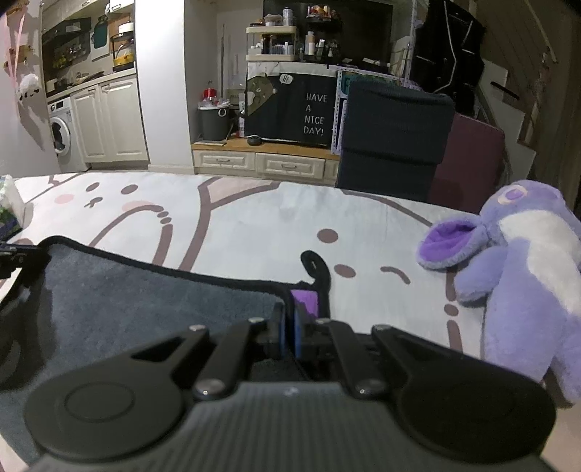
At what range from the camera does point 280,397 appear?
0.05 meters

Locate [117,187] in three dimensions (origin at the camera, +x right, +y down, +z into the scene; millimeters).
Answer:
(-241, -82, 314)

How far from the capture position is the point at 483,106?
1.25 meters

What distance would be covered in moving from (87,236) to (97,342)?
6.01 inches

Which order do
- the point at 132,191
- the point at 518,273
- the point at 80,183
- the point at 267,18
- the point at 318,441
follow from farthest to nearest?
the point at 267,18
the point at 80,183
the point at 132,191
the point at 518,273
the point at 318,441

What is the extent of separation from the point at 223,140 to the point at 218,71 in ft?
2.10

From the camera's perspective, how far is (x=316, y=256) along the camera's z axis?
0.23 m

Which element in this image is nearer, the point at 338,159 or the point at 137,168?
the point at 338,159

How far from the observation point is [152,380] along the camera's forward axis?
54 mm

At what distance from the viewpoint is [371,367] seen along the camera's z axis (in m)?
0.06

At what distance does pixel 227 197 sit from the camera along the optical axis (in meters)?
0.29

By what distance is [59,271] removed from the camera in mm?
181

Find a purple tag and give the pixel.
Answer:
[307,299]

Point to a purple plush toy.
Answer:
[526, 275]

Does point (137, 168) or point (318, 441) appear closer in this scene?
point (318, 441)

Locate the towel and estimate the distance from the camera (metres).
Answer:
(145, 294), 0.177 metres

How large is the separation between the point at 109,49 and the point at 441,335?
10.345 feet

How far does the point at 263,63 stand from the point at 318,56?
0.36m

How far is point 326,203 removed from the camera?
294 mm

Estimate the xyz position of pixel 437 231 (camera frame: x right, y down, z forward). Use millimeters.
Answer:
(145, -15, 240)

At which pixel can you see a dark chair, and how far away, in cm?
(392,142), 82.3 cm
